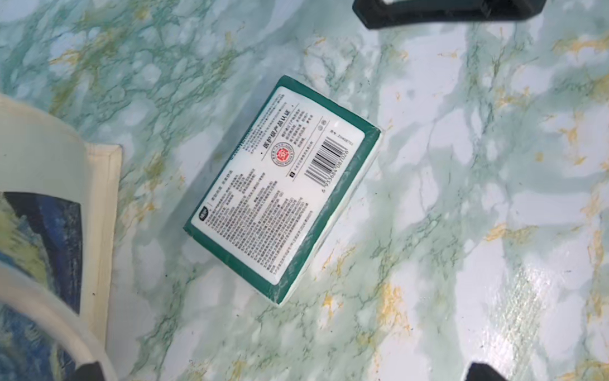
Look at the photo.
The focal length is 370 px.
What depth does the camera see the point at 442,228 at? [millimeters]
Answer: The point at 442,228 sits about 318 mm away.
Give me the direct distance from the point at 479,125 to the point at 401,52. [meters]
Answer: They're about 0.092 m apart.
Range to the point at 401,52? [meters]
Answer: The depth is 0.350 m.
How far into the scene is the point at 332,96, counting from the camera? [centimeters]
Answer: 34.5 cm or so.
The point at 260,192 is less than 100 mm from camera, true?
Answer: No.
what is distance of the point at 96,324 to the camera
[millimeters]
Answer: 306 mm from the camera.
